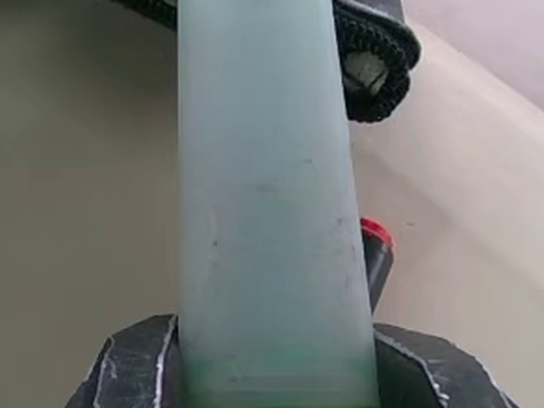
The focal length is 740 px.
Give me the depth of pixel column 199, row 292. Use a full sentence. Pixel column 199, row 292 is at a depth of 87 millimeters.
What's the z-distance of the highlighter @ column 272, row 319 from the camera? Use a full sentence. From the viewpoint of this photo, the highlighter @ column 272, row 319 is 86 millimeters away.
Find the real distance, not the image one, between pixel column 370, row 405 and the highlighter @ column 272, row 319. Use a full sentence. The real-world distance between pixel column 370, row 405 and the highlighter @ column 272, row 319 is approximately 15 millimeters.
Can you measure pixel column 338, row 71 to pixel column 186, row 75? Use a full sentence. Measured in 3D, the distance from pixel column 338, row 71 to pixel column 186, row 75 is 21 millimeters.
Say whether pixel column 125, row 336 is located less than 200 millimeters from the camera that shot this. yes
